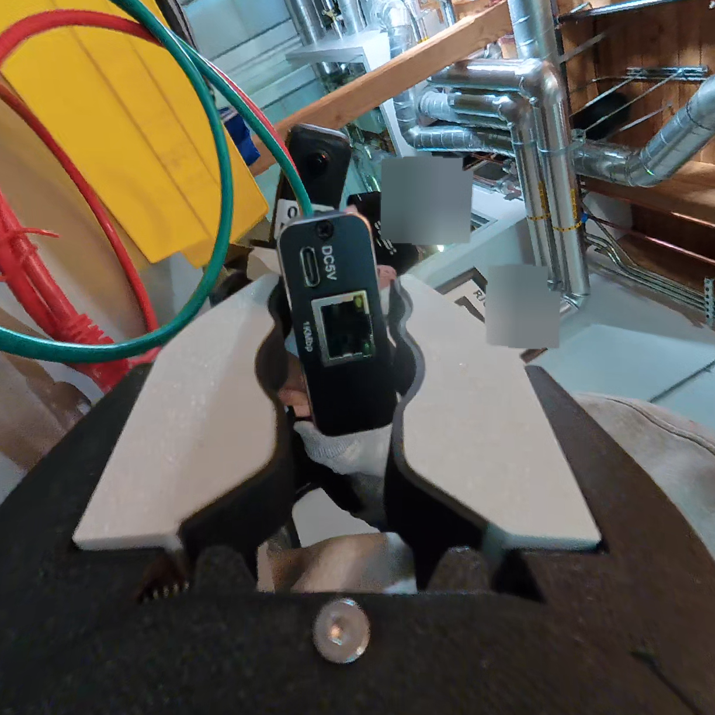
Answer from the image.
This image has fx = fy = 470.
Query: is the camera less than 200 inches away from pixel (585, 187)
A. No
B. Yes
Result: B
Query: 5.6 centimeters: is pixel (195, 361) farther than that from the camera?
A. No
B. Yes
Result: B
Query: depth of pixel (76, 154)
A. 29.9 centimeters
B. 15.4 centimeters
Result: A
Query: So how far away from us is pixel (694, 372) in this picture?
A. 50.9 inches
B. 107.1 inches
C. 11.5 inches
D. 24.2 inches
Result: B
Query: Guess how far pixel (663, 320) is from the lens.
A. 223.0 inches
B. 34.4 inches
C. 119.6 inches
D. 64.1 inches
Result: C
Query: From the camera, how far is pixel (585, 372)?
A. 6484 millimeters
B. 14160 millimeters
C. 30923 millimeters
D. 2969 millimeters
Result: D
